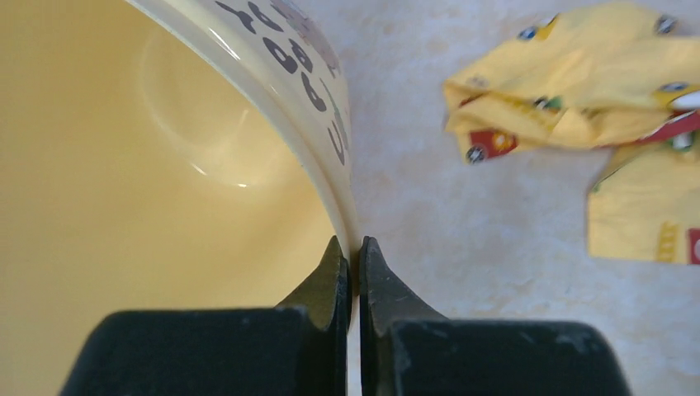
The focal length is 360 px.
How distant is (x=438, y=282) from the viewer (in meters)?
0.376

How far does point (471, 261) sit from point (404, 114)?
0.638 feet

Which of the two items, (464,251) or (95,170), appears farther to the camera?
(464,251)

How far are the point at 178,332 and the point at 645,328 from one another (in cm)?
41.0

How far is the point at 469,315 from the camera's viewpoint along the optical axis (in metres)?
0.359

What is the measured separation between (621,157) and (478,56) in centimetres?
19.5

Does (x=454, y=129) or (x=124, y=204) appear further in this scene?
(x=454, y=129)

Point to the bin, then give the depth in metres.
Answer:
[124, 165], 0.204 metres

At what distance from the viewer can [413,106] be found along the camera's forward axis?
44.2 centimetres

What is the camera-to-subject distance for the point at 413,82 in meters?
0.451

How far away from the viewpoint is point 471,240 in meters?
0.378

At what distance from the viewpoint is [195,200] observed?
8.81 inches

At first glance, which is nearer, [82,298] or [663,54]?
[82,298]

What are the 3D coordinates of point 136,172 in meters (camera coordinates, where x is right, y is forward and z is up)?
(-0.130, 0.209, 0.015)

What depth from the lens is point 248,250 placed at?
21.6 centimetres

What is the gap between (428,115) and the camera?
0.433 m

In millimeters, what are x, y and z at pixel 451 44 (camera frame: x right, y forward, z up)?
(121, 452, 195)

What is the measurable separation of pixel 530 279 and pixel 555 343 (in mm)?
364
